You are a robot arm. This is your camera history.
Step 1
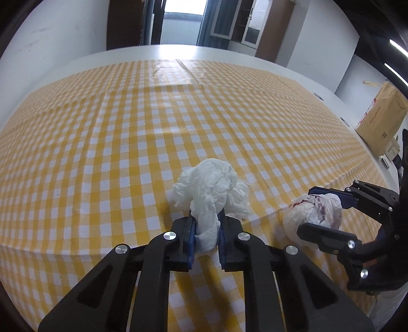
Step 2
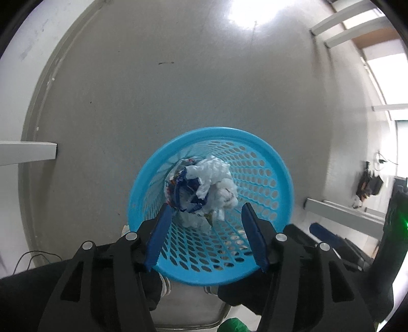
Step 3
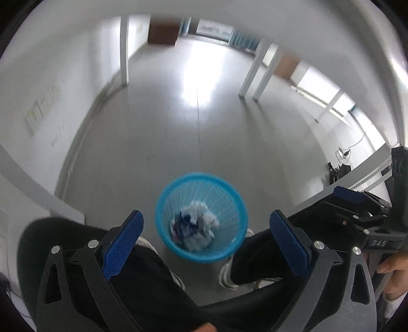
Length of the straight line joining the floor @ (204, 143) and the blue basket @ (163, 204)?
About 51.4 centimeters.
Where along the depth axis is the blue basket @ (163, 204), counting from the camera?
About 41.5 centimeters.
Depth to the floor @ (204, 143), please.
About 85.6 centimeters.
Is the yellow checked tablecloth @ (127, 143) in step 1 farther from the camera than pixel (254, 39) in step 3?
No.
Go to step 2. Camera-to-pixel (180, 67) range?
About 39.7 centimeters.
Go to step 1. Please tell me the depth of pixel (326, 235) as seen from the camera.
About 7.4 centimeters.
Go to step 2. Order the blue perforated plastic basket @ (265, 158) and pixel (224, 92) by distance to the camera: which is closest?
The blue perforated plastic basket @ (265, 158).
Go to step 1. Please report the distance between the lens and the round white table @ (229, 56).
About 57.2 centimeters.
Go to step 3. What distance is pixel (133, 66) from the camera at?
About 116.0 centimeters.
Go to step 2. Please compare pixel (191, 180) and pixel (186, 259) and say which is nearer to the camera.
Pixel (186, 259).
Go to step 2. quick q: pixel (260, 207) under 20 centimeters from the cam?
No.
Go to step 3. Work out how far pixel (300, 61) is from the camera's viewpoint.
About 163.6 centimeters.
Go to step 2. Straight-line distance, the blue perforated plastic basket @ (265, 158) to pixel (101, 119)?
About 43.2 centimeters.
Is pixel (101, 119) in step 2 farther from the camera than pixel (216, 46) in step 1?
No.
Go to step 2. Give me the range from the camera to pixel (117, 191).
About 39.1 centimeters.
